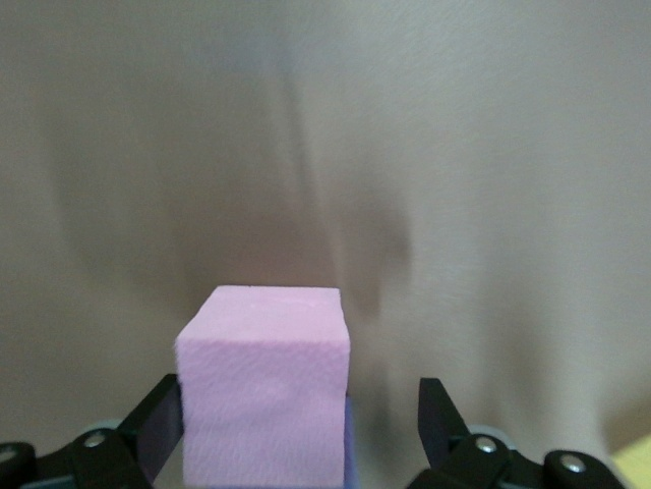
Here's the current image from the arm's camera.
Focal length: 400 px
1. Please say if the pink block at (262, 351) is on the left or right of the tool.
With the gripper as reference, the pink block at (262, 351) sits to the left.
